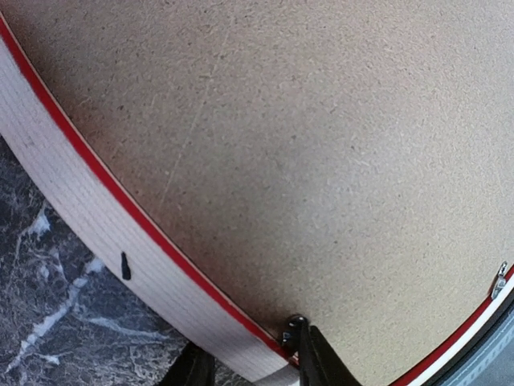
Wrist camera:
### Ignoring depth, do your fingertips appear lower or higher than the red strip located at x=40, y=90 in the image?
The fingertips are lower in the image.

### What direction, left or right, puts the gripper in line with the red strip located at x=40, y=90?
I'd say left.

